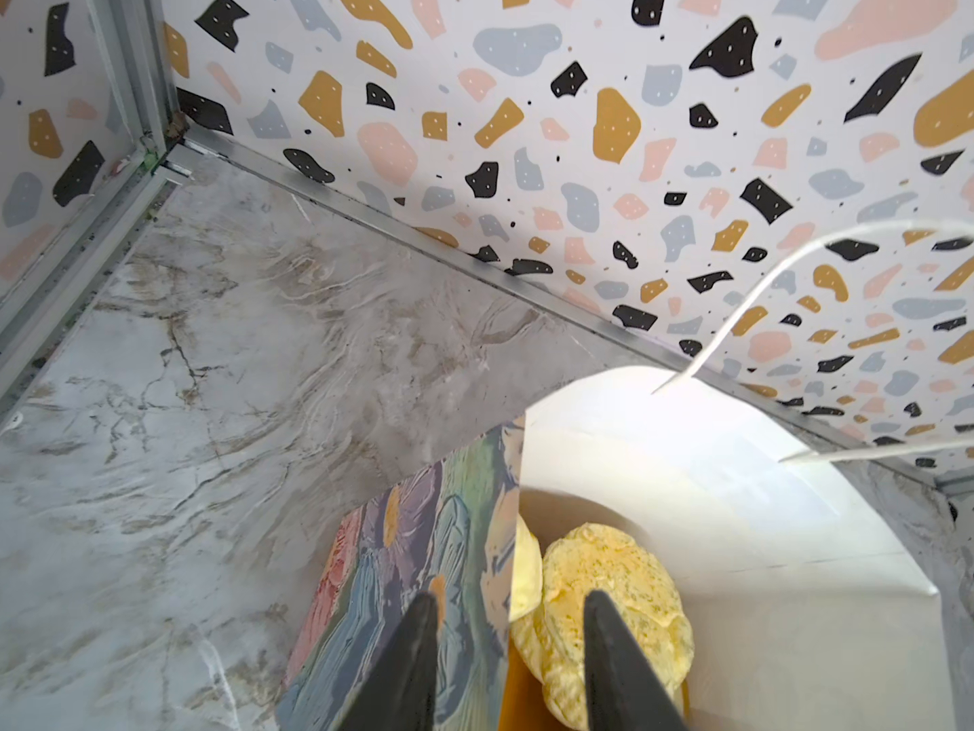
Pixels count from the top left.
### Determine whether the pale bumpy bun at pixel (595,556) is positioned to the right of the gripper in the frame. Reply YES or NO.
YES

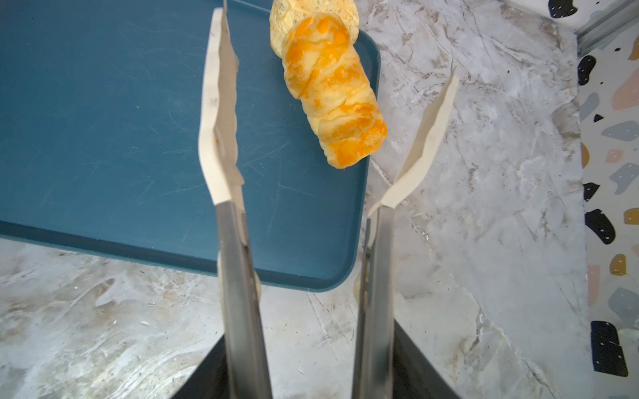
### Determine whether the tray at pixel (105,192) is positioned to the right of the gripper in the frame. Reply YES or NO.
NO

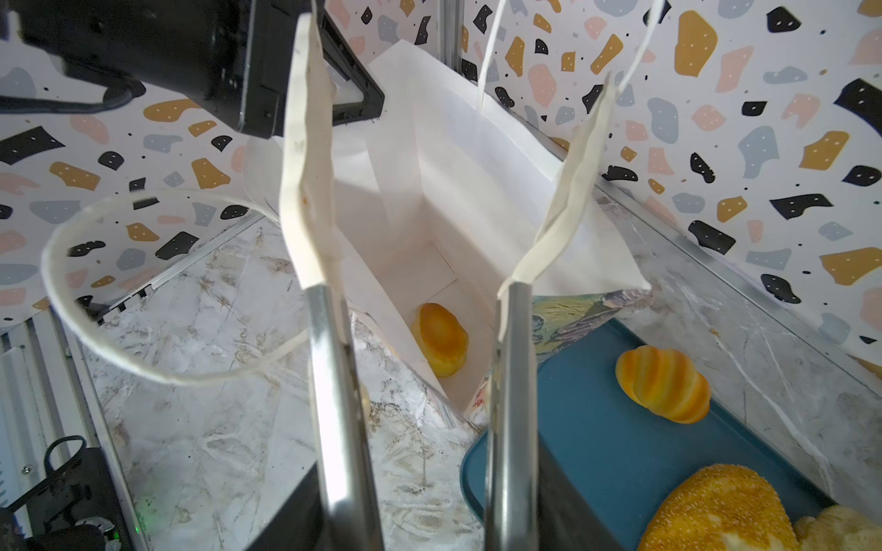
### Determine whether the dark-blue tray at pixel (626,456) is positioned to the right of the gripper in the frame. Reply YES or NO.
YES

